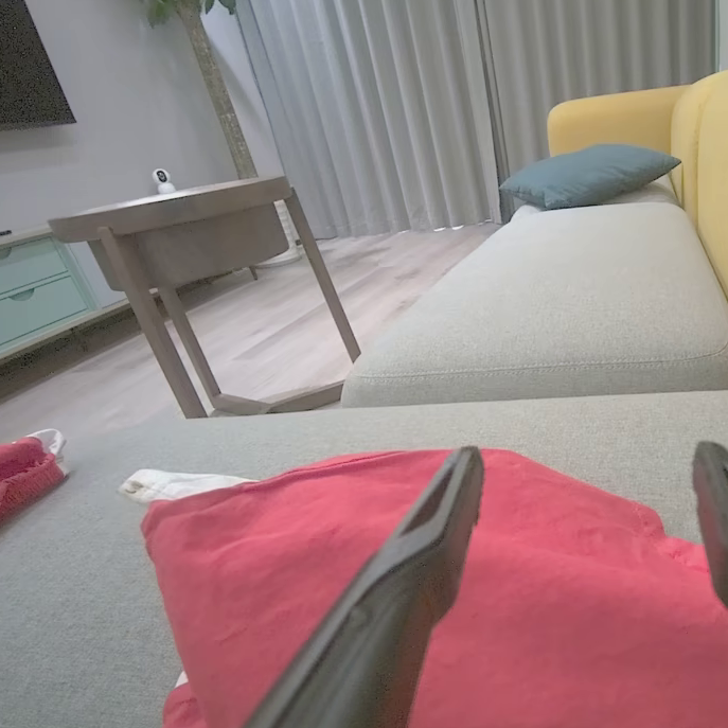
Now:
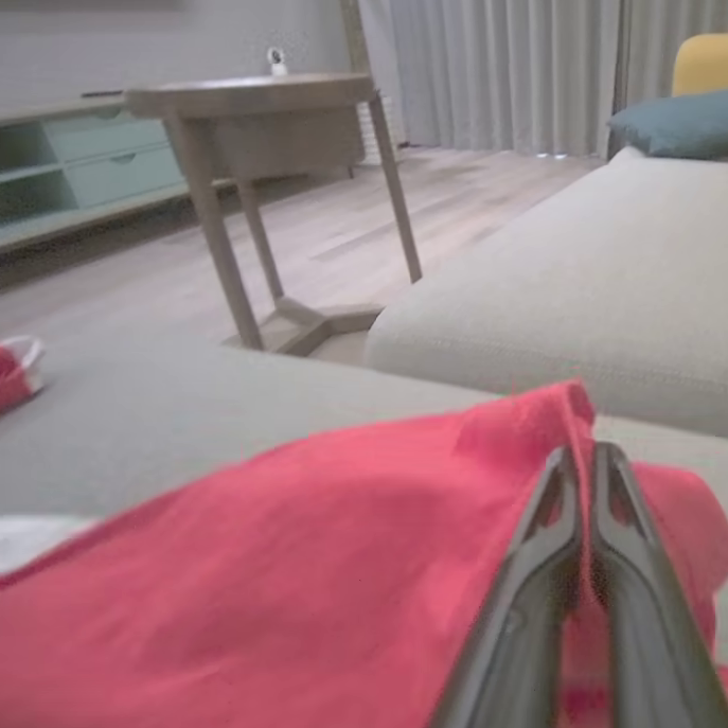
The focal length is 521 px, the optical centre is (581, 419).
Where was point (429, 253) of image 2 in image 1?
[359, 330]
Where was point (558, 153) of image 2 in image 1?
[455, 225]
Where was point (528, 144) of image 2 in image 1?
[424, 222]
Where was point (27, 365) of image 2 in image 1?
[54, 452]
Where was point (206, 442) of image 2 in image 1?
[255, 470]
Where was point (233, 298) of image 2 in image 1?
[182, 398]
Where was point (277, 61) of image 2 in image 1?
[163, 181]
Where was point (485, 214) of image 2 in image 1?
[400, 288]
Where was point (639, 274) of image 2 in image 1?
[569, 295]
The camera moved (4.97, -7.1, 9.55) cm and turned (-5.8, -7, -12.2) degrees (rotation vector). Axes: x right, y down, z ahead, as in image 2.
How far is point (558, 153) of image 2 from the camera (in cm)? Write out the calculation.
Match in image 1: (455, 225)
Lens distortion: small
Corrected for the turn = (455, 225) rotated by (5.8, 7, 12.2) degrees = (566, 150)
Disparity in x = 566 - 558 = 8 px, too small to triangulate
Depth by eye ≈ 360.7 cm
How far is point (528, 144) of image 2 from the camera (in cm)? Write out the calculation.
Match in image 1: (424, 222)
Lens distortion: small
Corrected for the turn = (424, 222) rotated by (5.8, 7, 12.2) degrees = (536, 142)
Disparity in x = 536 - 528 = 8 px, too small to triangulate
Depth by eye ≈ 363.8 cm
